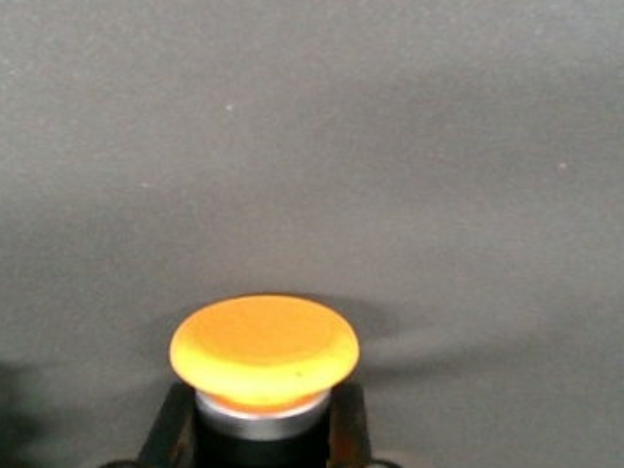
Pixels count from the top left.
Measure the width of the yellow-orange-capped button from the image. Give it in metres. Answer in a sentence.
I'd estimate 0.039 meters.
